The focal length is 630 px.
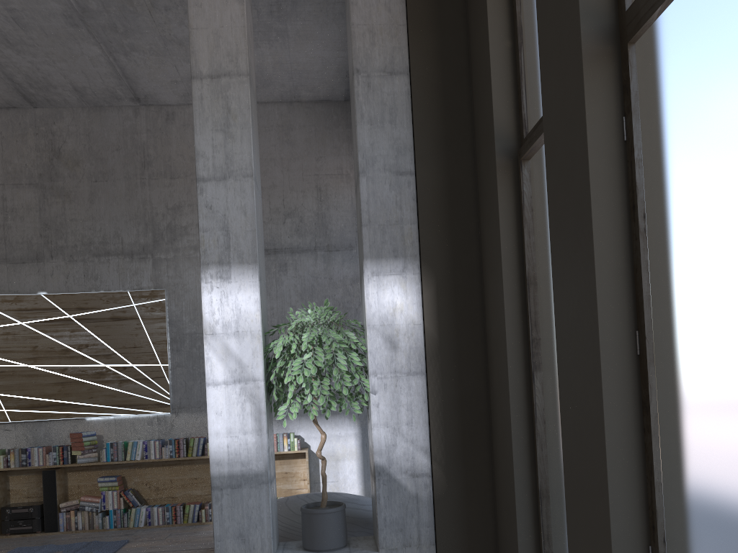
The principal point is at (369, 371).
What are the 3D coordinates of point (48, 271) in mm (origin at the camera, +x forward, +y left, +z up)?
(7666, 3886, 1212)

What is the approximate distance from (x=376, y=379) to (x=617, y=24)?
257cm

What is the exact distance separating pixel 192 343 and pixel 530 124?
16.7ft

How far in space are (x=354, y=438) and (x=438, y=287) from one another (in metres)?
3.70

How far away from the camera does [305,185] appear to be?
25.9ft

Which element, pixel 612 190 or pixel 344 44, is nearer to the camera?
pixel 612 190

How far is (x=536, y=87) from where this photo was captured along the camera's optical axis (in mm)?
3826

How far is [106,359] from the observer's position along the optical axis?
767 cm

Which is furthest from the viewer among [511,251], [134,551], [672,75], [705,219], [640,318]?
[134,551]

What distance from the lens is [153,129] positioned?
778cm

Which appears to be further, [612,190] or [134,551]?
[134,551]

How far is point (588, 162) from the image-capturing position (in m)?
2.69

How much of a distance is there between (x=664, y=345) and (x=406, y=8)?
3.37 m

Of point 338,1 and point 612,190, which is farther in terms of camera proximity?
point 338,1

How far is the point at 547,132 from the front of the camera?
124 inches

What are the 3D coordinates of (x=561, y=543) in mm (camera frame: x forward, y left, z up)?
(3816, -1160, -1037)

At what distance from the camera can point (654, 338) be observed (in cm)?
261

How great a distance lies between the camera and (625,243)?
106 inches

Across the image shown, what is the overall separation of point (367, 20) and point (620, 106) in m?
2.55

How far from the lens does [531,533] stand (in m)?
4.02

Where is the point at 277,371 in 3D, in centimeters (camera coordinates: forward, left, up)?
(453, 66, 0)

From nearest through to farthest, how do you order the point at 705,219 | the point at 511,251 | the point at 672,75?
the point at 705,219 → the point at 672,75 → the point at 511,251

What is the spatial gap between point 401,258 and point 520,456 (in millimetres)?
1612
